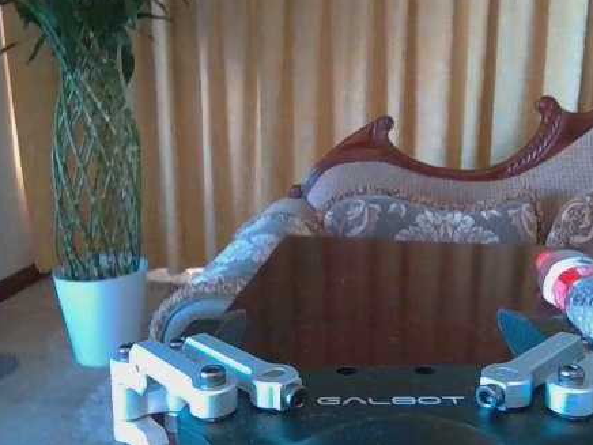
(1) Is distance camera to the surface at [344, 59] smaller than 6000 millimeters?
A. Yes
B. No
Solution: A. Yes
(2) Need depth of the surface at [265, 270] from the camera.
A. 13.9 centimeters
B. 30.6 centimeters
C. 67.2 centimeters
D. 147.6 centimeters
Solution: C. 67.2 centimeters
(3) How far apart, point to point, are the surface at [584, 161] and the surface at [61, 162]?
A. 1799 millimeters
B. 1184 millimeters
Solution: A. 1799 millimeters
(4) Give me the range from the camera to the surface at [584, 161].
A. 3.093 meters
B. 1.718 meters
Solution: B. 1.718 meters
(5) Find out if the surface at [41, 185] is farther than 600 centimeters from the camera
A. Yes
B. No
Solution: B. No
